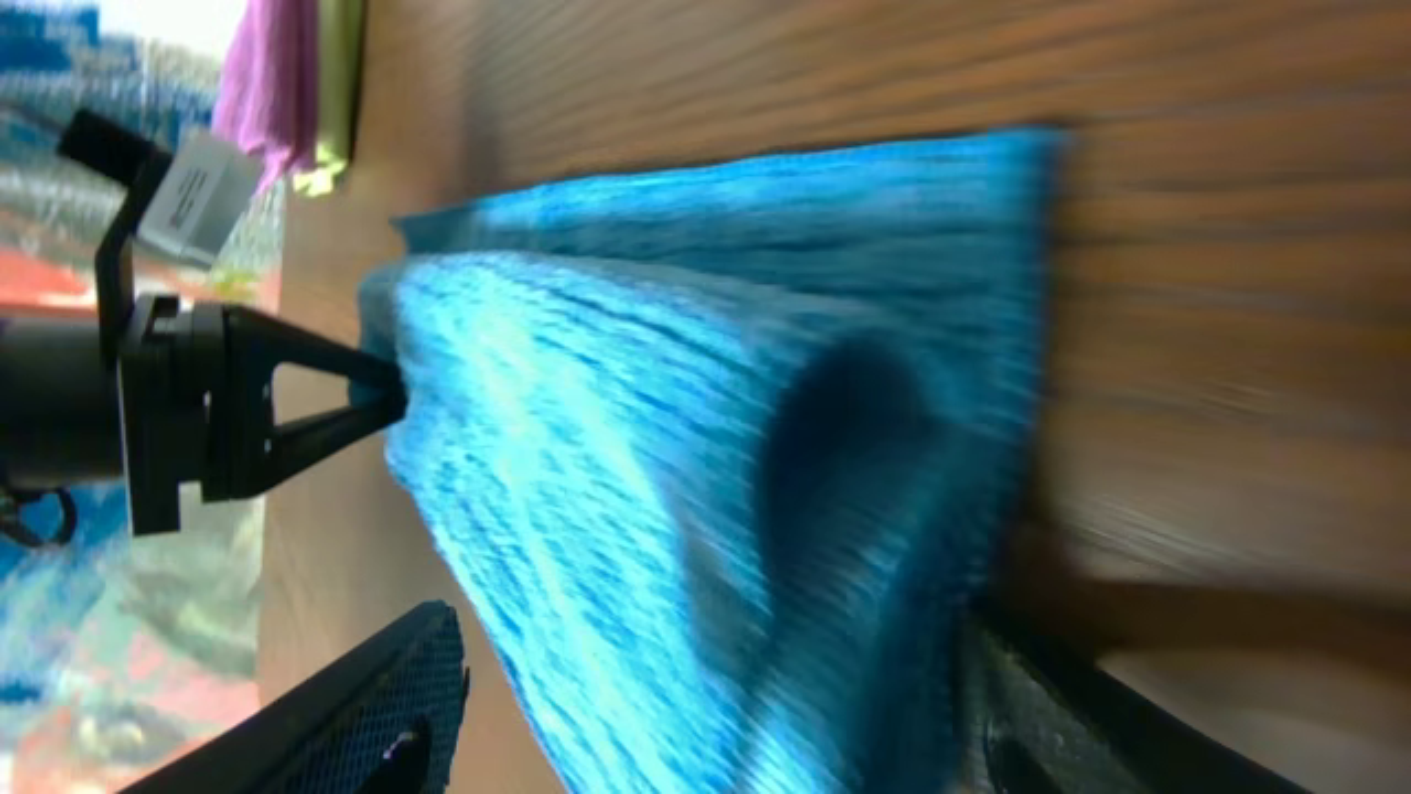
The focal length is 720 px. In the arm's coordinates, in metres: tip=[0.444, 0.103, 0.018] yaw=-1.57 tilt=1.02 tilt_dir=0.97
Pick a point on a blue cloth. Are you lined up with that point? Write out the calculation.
Blue cloth: at (713, 349)
Where the gripper would land if lowered vertically: (853, 624)
Offset right in the image: about -0.003 m
Offset up in the image: about 0.042 m
Image right, in the arm's axes = (cos(yaw), sin(yaw)) = (cos(-1.57), sin(-1.57)) = (0.001, -1.000)
Image up, in the arm's axes = (-sin(yaw), cos(yaw)) = (1.000, 0.001)
Move = offset right * image right + offset up * image up = -0.003 * (0.001, -1.000) + 0.042 * (1.000, 0.001) = (0.042, 0.003) m
New position = tip + move = (0.444, 0.103) + (0.042, 0.003) = (0.486, 0.106) m
Length of the move = sqrt(0.042^2 + 0.003^2) = 0.042 m
Lined up (within 0.02 m)? 0.042 >= 0.02, so no
